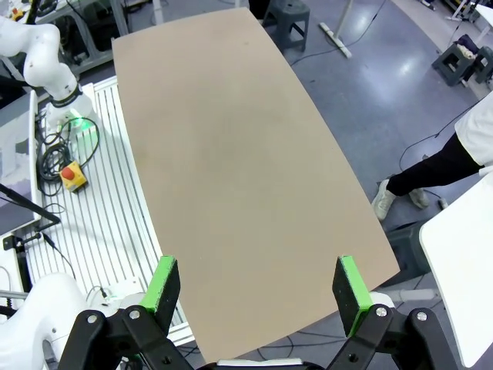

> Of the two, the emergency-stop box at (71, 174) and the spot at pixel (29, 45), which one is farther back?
emergency-stop box at (71, 174)
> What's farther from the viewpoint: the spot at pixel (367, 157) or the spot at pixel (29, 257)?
spot at pixel (367, 157)
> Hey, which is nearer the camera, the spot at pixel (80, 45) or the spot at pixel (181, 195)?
spot at pixel (181, 195)
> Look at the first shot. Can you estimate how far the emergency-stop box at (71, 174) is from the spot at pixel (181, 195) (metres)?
0.415
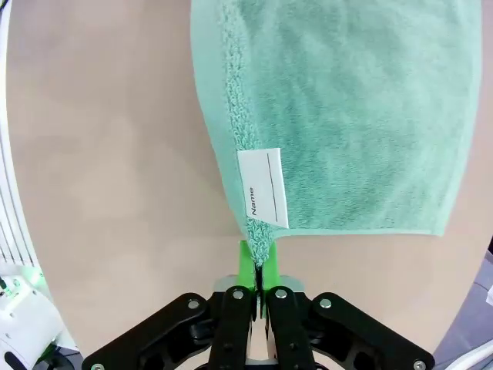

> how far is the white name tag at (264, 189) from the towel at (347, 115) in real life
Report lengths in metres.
0.137
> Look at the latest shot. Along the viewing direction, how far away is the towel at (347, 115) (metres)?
0.219
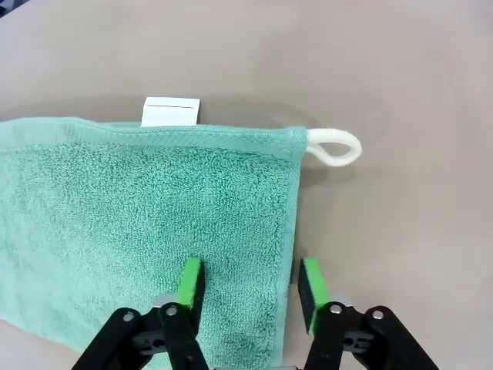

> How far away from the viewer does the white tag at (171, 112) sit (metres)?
0.139
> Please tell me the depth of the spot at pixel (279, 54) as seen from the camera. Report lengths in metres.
0.131
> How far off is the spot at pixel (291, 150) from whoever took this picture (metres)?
0.119
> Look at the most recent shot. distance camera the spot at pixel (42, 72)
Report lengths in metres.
0.139
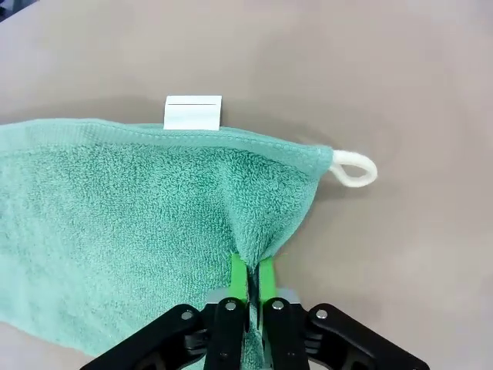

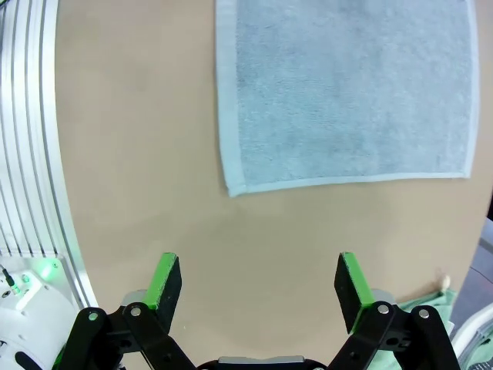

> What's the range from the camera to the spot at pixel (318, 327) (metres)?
0.347
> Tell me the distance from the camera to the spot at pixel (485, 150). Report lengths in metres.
0.309
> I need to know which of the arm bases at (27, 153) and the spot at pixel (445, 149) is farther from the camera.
arm bases at (27, 153)
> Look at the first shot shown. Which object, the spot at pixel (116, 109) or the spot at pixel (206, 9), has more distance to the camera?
spot at pixel (206, 9)
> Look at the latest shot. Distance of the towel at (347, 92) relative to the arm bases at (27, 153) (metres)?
0.456
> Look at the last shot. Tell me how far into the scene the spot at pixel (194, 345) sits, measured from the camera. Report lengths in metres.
0.324
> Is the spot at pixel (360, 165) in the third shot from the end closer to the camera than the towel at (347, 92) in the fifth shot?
yep
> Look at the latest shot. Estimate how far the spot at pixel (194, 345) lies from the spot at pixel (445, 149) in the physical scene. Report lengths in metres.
0.411
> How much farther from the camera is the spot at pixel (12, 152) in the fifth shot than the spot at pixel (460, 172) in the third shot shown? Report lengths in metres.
0.196
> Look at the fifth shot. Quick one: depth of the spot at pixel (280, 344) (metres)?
0.345
